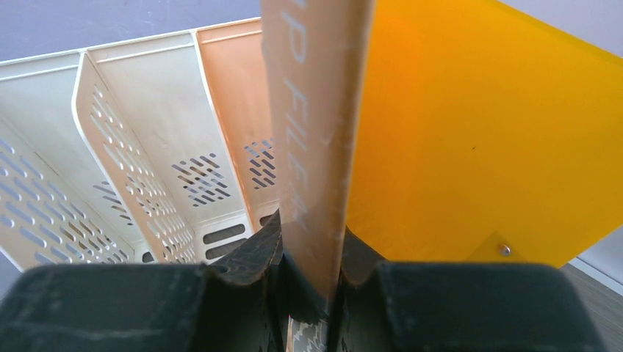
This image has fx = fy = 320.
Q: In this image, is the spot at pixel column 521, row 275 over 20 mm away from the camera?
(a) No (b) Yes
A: (b)
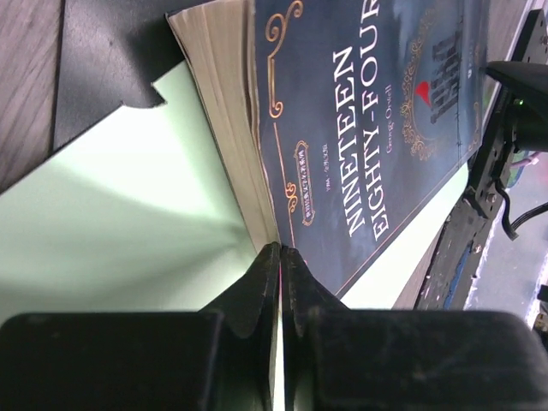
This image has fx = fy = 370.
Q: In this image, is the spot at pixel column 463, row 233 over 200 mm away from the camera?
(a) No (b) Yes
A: (b)
